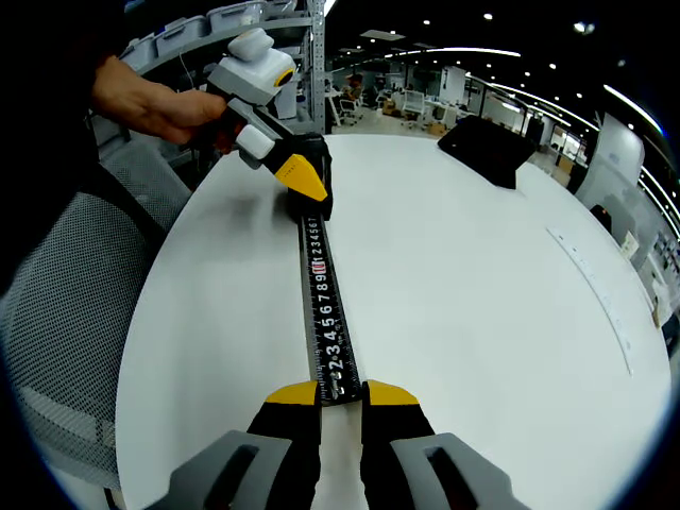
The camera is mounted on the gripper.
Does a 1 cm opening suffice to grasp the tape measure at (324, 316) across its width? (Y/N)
N

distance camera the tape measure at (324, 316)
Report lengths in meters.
0.136

